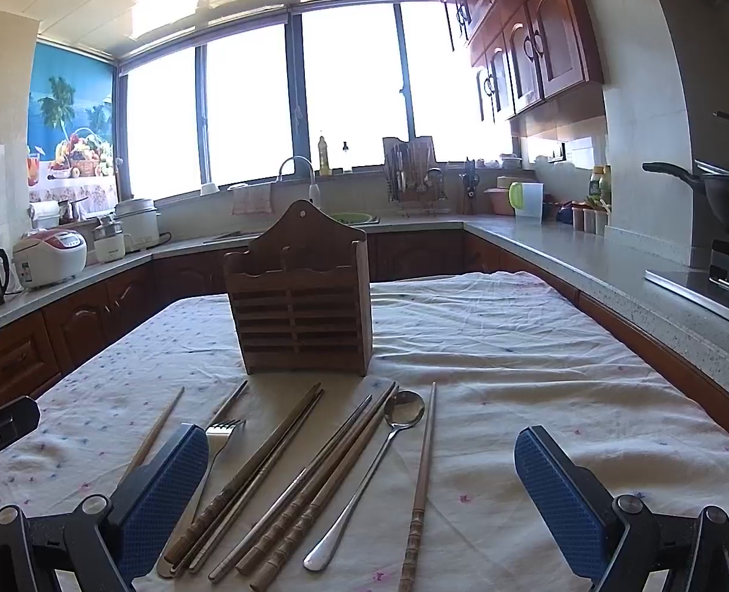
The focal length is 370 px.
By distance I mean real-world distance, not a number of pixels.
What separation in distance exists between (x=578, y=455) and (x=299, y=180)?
6.347 feet

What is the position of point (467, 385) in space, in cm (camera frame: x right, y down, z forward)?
(9.9, 8.5, 33.4)

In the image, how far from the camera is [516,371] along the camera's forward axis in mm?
343

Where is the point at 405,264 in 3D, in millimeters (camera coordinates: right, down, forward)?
(166, -127, 1484)

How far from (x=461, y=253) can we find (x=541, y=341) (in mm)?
1081

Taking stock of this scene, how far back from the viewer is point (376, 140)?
2.03 meters

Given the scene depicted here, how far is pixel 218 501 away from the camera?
0.20 meters

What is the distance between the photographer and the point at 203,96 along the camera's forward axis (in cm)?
197.8

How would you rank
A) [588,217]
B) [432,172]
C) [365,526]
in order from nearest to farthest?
[365,526]
[588,217]
[432,172]

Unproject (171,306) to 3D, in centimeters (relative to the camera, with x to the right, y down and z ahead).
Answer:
(-41.9, 1.8, 71.5)

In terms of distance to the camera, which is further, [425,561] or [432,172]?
[432,172]

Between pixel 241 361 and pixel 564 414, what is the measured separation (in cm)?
36.2

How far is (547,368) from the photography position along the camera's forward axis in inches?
13.58

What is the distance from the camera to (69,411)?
12.13 inches

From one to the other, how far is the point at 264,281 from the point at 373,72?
2.07m

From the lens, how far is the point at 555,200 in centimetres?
158.1

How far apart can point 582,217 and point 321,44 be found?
1.85m

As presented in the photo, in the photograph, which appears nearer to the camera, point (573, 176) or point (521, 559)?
point (521, 559)

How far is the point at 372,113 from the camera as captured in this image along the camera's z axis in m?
1.99

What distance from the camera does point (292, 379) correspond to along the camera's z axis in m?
0.38

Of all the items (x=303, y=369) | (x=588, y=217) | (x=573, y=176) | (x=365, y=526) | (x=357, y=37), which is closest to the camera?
(x=365, y=526)

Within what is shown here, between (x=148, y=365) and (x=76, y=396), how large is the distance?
11.5 centimetres

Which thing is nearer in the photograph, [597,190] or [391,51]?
[597,190]
